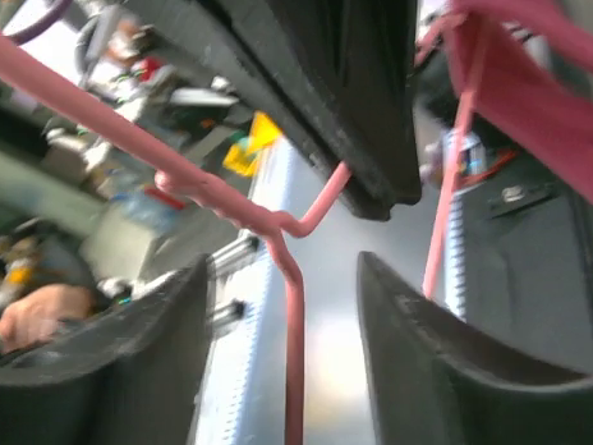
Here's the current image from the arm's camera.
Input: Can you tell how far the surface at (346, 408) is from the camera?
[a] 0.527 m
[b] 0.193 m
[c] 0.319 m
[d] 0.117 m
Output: a
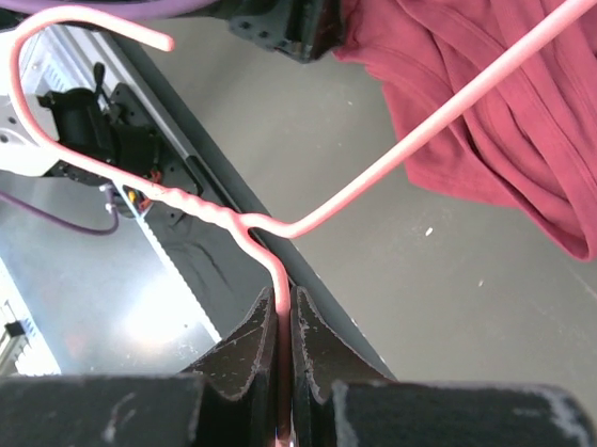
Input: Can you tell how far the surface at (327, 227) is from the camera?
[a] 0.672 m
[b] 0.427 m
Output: b
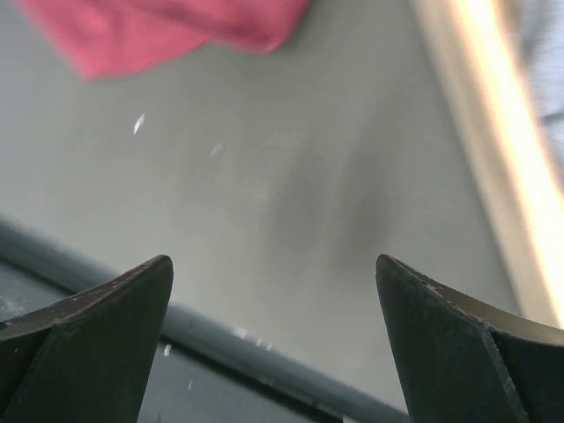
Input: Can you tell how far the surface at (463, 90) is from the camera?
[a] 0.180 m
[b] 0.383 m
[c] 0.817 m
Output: a
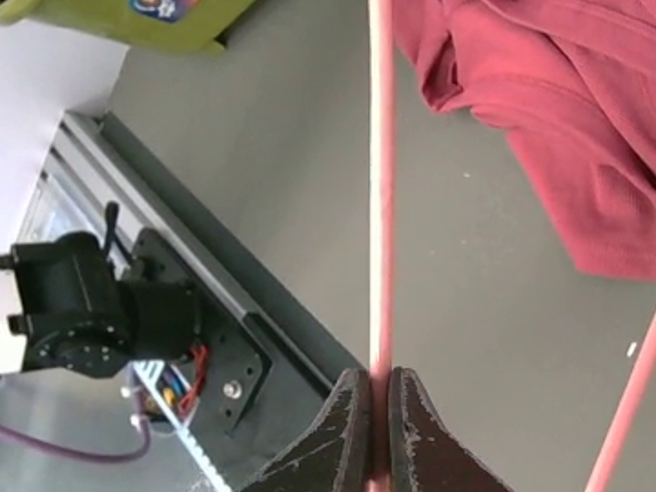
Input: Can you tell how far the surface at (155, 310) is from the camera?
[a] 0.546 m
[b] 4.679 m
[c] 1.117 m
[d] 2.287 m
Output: a
